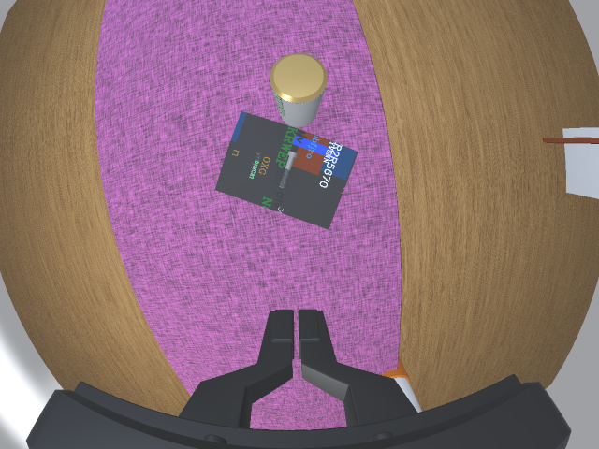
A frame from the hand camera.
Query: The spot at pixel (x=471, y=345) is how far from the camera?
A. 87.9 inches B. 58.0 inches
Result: B
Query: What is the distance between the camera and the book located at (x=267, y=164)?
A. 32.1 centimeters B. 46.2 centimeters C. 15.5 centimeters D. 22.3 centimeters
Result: A
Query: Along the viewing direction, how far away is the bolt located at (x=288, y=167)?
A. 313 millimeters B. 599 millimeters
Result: A
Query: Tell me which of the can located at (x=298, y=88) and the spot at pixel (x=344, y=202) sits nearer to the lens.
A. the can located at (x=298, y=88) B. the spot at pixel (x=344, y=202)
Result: A
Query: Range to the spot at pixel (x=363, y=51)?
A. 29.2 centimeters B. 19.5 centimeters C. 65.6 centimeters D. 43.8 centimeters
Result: A
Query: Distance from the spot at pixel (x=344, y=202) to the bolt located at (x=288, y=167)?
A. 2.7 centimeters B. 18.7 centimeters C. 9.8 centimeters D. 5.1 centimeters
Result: C
